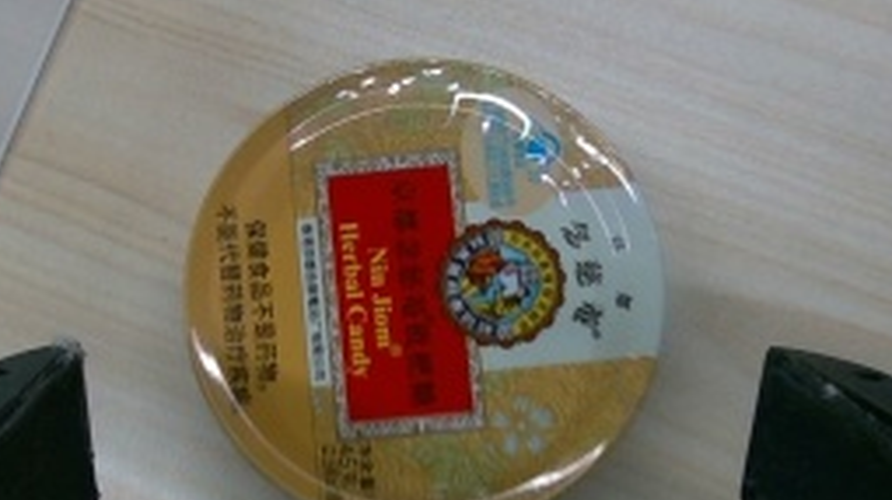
distance camera the round tin
Reply in plain English.
Maybe 10.9 centimetres.

The round tin: how wide? Reply in plain English.
About 6.9 centimetres across.

